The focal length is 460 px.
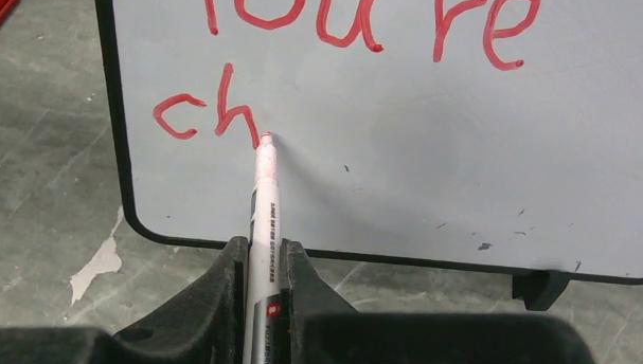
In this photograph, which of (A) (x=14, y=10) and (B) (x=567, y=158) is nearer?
(B) (x=567, y=158)

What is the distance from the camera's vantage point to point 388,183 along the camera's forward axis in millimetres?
213

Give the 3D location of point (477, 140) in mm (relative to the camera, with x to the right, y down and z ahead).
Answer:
(65, -17, 199)

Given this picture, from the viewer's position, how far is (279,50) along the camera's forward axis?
0.168m

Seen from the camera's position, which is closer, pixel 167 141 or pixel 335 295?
pixel 335 295

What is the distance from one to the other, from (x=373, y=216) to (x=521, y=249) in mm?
84

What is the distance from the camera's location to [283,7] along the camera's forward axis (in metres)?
0.158

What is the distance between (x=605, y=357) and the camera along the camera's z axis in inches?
11.47

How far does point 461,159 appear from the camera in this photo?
20.6 centimetres

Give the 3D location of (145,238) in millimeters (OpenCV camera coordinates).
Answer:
(-90, 29, 227)

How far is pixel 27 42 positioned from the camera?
253mm

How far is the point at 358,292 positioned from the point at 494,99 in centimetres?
13.3

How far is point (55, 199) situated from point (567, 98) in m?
0.251

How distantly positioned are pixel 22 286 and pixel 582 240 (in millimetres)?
294

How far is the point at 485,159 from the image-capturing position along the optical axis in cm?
20.7

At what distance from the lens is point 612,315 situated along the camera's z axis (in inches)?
11.72

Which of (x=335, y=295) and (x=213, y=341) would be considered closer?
(x=213, y=341)

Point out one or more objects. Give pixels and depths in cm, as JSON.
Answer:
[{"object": "white marker", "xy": [264, 203], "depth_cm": 14.9}]
